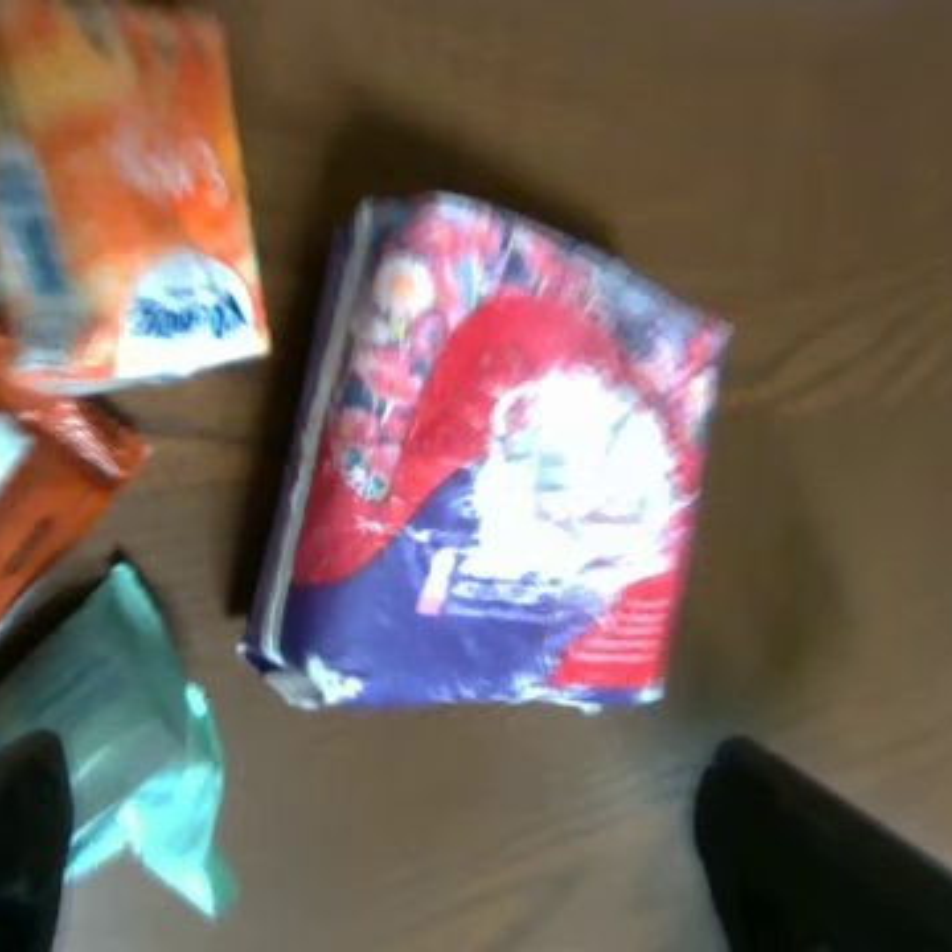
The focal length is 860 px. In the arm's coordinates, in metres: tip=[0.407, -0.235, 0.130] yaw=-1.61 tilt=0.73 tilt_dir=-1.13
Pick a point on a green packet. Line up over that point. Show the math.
Green packet: at (99, 688)
Where the gripper would land: (51, 575)
Error right in the picture ≈ 0.008 m
Error up in the picture ≈ -0.026 m
Picture right, in the arm's axes = (cos(yaw), sin(yaw)) = (cos(-1.61), sin(-1.61)) = (-0.039, -0.999)
Picture up, in the arm's axes = (-sin(yaw), cos(yaw)) = (0.999, -0.039)
Move = error right × picture right + error up × picture up = 0.008 × (-0.039, -0.999) + (-0.026) × (0.999, -0.039) = (-0.026, -0.007) m
Goal = tip + move = (0.407, -0.235) + (-0.026, -0.007) = (0.381, -0.242) m
Length of the move = √((-0.026)² + (-0.007)²) = 0.027 m
Lined up before the move (within 0.02 m)? 0.027 ≥ 0.02, so no
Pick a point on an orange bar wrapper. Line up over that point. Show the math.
Orange bar wrapper: at (88, 80)
Where the gripper would land: (51, 575)
Error right in the picture ≈ 0.006 m
Error up in the picture ≈ 0.097 m
Picture right, in the arm's axes = (cos(yaw), sin(yaw)) = (cos(-1.61), sin(-1.61)) = (-0.039, -0.999)
Picture up, in the arm's axes = (-sin(yaw), cos(yaw)) = (0.999, -0.039)
Move = error right × picture right + error up × picture up = 0.006 × (-0.039, -0.999) + 0.097 × (0.999, -0.039) = (0.097, -0.010) m
Goal = tip + move = (0.407, -0.235) + (0.097, -0.010) = (0.504, -0.245) m
Length of the move = √(0.097² + (-0.010)²) = 0.098 m
Lined up before the move (within 0.02 m)? 0.098 ≥ 0.02, so no
